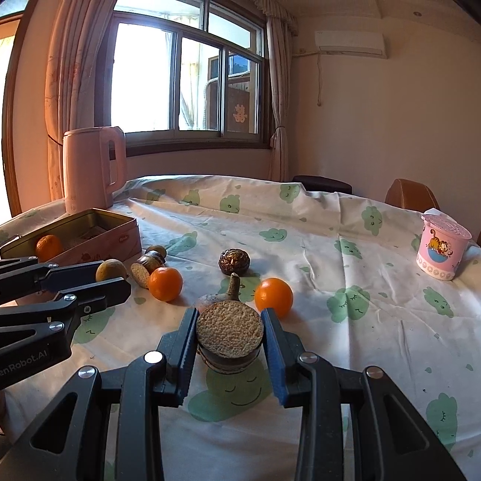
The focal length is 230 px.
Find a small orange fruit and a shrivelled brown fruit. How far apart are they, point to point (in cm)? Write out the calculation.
Small orange fruit: at (165, 284), depth ≈ 20.6 cm
Shrivelled brown fruit: at (235, 261), depth ≈ 25.6 cm
Difference across the image ≈ 7.0 cm
Depth difference = 25.6 - 20.6 = 5.0 cm
Straight-line distance = sqrt(difference across the image^2 + depth difference^2) = sqrt(7.0^2 + 5.0^2) = 8.6 cm
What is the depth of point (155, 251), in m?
0.270
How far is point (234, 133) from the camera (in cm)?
188.3
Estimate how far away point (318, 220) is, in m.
0.393
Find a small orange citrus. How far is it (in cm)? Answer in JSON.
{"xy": [50, 246], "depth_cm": 26.0}
